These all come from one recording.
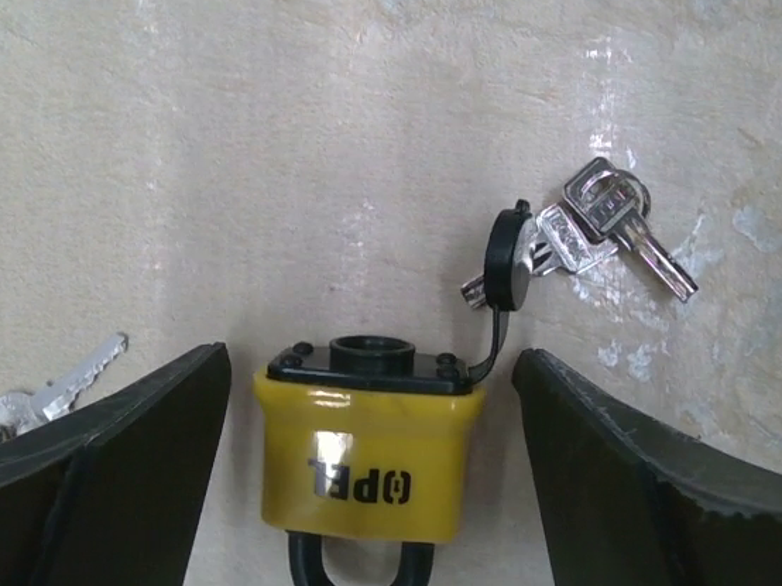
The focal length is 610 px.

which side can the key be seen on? Right
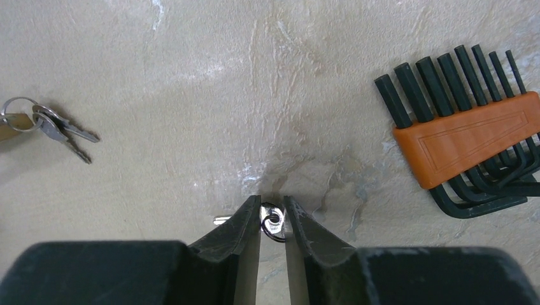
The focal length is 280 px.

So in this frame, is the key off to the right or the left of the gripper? Left
